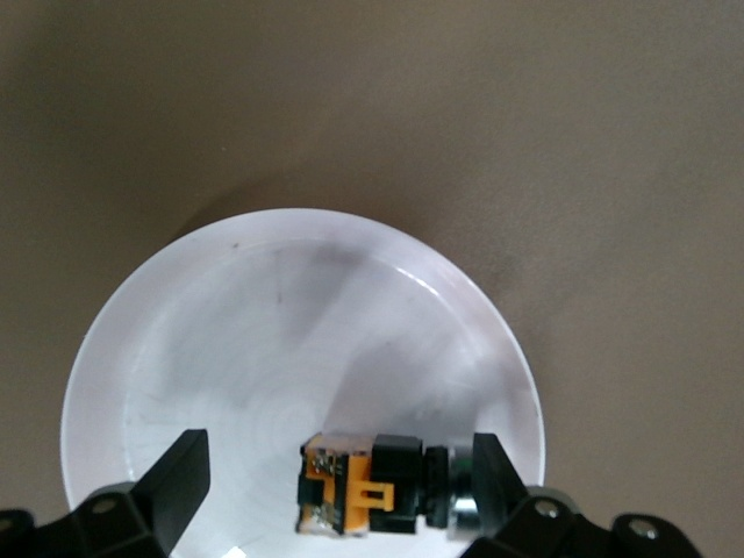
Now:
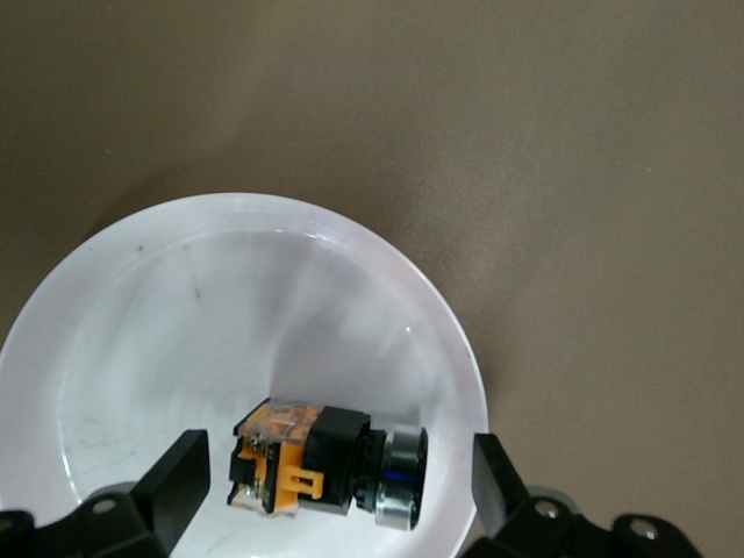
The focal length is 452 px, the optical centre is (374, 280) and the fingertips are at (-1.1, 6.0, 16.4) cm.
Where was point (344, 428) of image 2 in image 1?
[404, 443]
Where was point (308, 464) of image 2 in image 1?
[377, 476]
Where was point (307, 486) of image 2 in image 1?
[378, 500]
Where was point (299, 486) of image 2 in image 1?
[369, 501]
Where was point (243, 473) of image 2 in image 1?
[312, 496]
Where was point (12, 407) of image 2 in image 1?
[91, 372]
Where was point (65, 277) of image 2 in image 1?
[165, 261]
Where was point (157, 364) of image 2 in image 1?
[228, 358]
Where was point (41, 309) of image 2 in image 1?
[136, 287]
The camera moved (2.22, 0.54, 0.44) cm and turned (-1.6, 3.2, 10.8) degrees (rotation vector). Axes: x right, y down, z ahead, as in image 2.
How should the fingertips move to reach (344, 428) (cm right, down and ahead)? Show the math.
In image 1: (404, 443)
Lens distortion: small
With the camera's turn undone = (404, 443) rotated by (1.6, -3.2, -10.8) degrees = (407, 422)
Shift in x = 407 - 344 = 63 px
Pixels from centre = 407 - 374 = 33 px
Depth = (focal length * move right - pixels from centre * move ahead) / shift = (452 * 2.22 - 33 * 0.44) / 63 = (1003.44 - 14.52) / 63 = 988.92 / 63 = 15.7 cm
Right of the camera = (x - centre x) * depth / focal length = (344 - 374) * 15.7 / 452 = -1.0 cm
Down from the camera = (y - centre y) * depth / focal length = (428 - 280) * 15.7 / 452 = 5.1 cm
Offset = (right, down, depth) - fingertips = (-1.0, 5.1, 15.7) - (-1.1, 6.0, 16.4) = (0.1, -0.9, -0.7) cm
Between the fingers? yes
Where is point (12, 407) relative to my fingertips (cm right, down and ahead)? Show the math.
In image 1: (91, 372)
Lens distortion: small
With the camera's turn undone = (91, 372) rotated by (1.6, -3.2, -10.8) degrees = (79, 417)
Shift in x = 79 - 12 = 67 px
Pixels from centre = 79 - 374 = -295 px
Depth = (focal length * move right - pixels from centre * move ahead) / shift = (452 * 2.22 - (-295) * 0.44) / 67 = (1003.44 - (-129.8)) / 67 = 1133.24 / 67 = 16.9 cm
Right of the camera ≈ -13.7 cm
Down from the camera ≈ 4.8 cm
Offset = (right, down, depth) - fingertips = (-13.7, 4.8, 16.9) - (-1.1, 6.0, 16.4) = (-12.6, -1.2, 0.5) cm
Between the fingers? no
